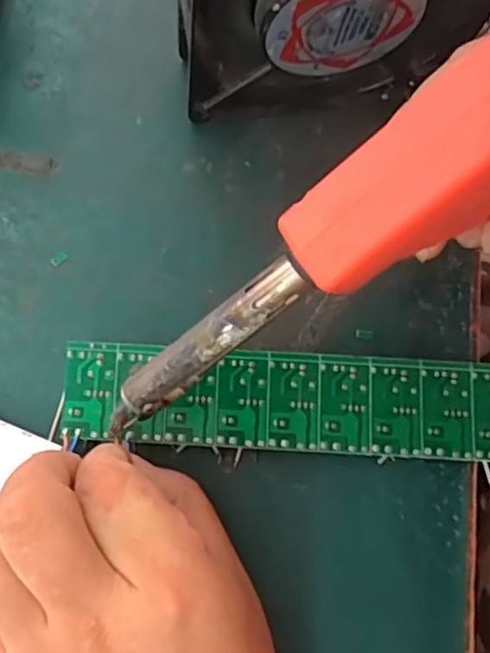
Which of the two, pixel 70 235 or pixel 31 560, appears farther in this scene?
pixel 70 235

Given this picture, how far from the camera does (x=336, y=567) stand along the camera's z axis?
25.8cm

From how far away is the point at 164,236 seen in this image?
28.0 cm

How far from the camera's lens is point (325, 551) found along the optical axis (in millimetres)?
258

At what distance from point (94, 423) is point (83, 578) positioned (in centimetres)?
7.7

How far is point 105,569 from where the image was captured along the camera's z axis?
0.592ft

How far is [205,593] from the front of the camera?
0.604ft

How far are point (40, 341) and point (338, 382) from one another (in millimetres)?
126

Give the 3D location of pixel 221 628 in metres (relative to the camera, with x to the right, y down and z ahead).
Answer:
(-0.008, 0.087, 0.184)

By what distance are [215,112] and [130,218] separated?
2.57 inches

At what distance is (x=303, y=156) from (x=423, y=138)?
0.149 m

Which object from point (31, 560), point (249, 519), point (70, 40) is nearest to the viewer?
point (31, 560)

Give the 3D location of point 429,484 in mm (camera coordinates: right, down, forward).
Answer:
(73, 64, 268)

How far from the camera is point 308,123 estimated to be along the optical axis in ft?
0.988

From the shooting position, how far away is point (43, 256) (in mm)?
268

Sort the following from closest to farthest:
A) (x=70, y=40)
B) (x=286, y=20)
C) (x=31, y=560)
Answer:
(x=31, y=560) < (x=286, y=20) < (x=70, y=40)

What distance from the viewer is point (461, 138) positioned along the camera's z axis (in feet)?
0.497

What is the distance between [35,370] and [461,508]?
186mm

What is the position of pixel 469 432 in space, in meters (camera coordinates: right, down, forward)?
(0.087, 0.041, 0.261)

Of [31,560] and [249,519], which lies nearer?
[31,560]

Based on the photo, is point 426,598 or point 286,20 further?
point 426,598

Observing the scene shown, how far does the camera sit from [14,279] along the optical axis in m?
0.264

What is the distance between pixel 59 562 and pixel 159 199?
0.167m
